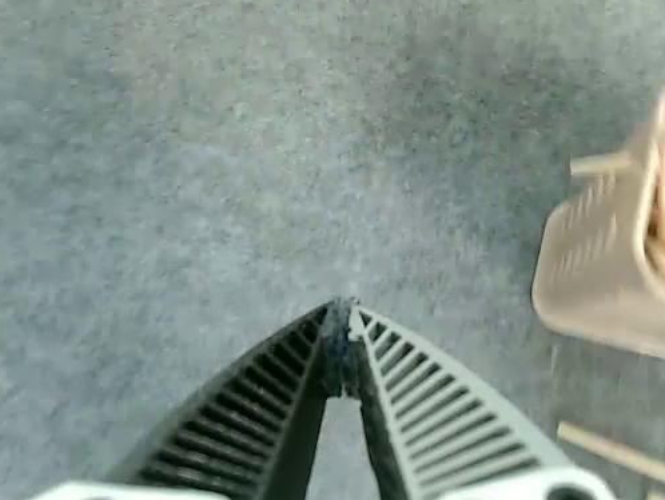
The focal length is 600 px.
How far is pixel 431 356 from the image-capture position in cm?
10.9

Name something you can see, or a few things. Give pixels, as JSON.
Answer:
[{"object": "basket", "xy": [637, 284]}]

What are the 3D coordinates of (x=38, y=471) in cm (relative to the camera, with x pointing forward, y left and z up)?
(33.2, 15.4, -11.6)

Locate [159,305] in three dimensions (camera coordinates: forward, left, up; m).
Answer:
(0.340, 0.095, -0.030)

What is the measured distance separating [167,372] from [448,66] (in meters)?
0.23

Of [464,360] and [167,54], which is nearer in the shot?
[464,360]

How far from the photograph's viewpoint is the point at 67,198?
35.9 cm

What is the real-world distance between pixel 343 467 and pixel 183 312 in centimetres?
11.9

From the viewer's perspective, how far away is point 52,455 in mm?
333

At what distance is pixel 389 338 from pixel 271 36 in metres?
0.29

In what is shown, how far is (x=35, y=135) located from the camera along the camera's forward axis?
0.37 m

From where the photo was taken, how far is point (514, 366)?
12.17 inches

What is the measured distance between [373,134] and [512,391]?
0.16 m

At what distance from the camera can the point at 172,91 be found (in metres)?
0.36

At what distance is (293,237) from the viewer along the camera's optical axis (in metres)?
0.34

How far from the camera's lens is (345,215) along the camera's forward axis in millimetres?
336

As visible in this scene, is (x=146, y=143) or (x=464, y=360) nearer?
(x=464, y=360)
